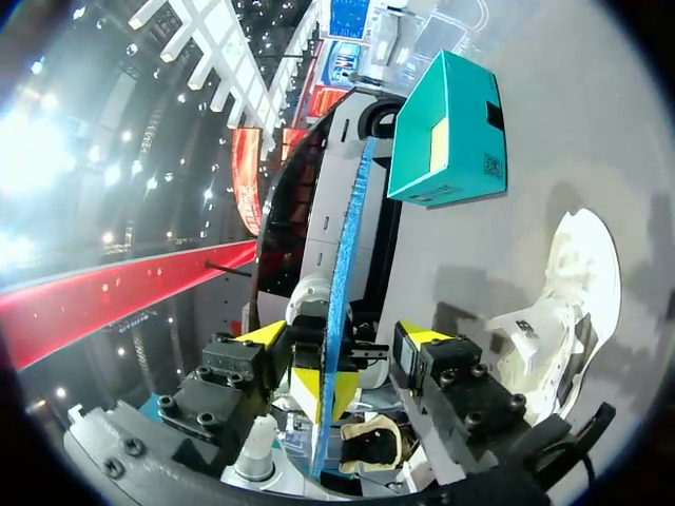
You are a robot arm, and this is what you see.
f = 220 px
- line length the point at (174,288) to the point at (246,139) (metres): 4.42
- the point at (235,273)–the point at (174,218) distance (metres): 2.29
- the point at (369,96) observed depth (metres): 2.55
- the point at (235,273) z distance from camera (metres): 5.69
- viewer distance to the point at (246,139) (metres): 5.18
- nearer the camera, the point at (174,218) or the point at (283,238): point at (283,238)
